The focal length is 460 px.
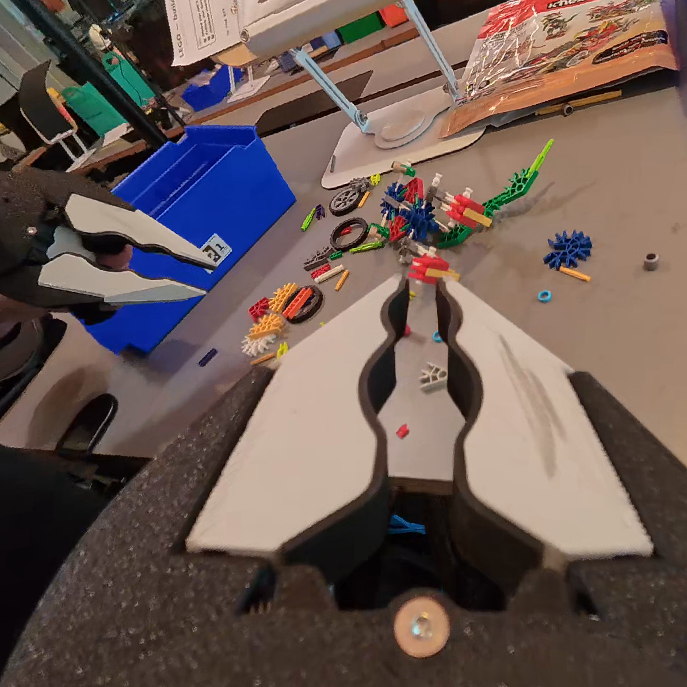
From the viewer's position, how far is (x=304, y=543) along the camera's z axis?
2.63 inches

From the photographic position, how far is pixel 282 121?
85.3 cm

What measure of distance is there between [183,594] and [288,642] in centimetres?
1.7

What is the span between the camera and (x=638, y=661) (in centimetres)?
4.5

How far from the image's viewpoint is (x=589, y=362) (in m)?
0.277

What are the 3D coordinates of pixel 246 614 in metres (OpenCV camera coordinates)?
(-0.011, 0.033, 0.061)

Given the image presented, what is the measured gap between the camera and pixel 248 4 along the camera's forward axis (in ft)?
1.669

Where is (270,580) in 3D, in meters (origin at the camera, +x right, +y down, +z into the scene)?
(-0.009, 0.031, 0.065)

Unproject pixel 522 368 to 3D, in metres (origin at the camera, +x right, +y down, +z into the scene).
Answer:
(0.038, 0.005, 0.091)

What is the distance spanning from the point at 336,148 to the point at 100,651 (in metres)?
0.678

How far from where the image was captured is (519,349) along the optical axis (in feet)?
0.317

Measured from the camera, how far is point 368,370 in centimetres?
9.6

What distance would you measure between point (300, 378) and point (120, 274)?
0.302 metres

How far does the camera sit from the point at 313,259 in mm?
516

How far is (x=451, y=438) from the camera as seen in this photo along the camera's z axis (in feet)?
1.000
